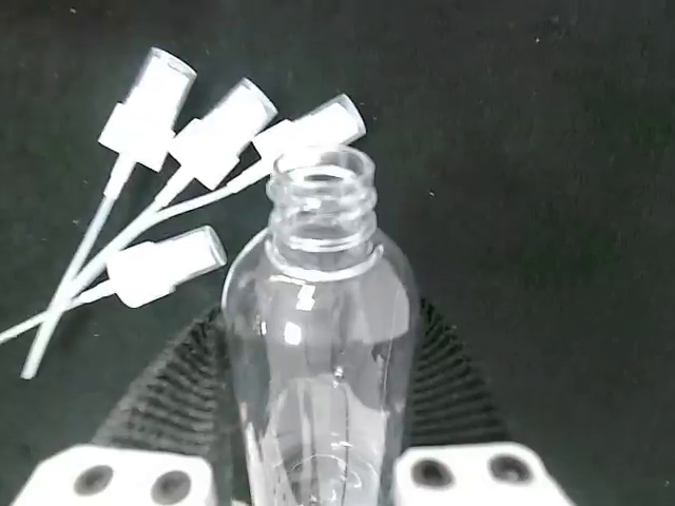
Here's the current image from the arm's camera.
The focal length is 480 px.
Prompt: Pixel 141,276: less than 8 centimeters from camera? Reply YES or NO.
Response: NO.

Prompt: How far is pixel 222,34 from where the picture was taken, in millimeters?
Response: About 192 millimeters.

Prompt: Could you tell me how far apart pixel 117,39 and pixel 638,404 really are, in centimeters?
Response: About 28.4 centimeters.

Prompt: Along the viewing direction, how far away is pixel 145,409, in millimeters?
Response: About 91 millimeters.

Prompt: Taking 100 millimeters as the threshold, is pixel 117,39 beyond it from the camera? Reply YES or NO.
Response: YES.

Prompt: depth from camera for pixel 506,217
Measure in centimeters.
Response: About 21.4 centimeters.

